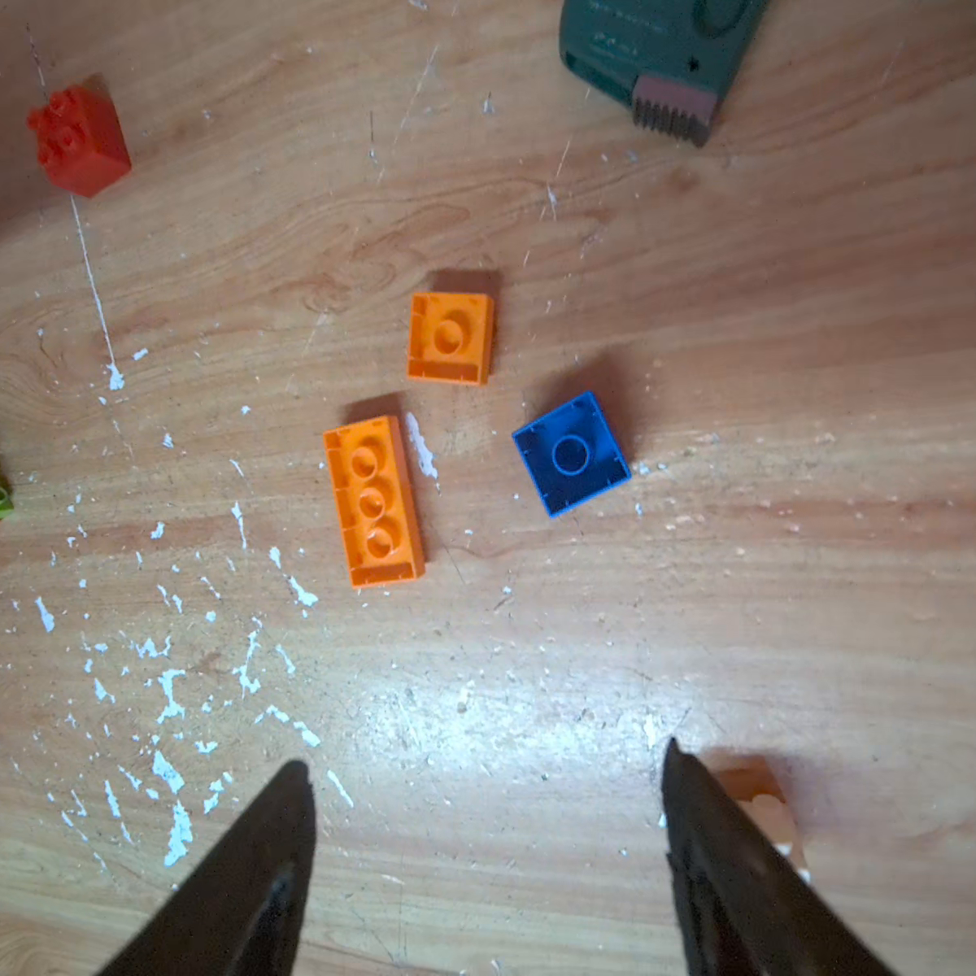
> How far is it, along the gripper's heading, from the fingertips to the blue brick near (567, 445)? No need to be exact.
Approx. 5 inches
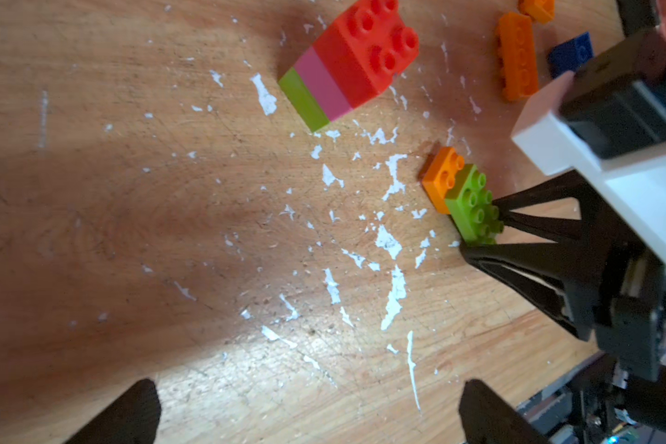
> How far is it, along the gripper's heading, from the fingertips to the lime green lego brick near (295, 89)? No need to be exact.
Approx. 4 inches
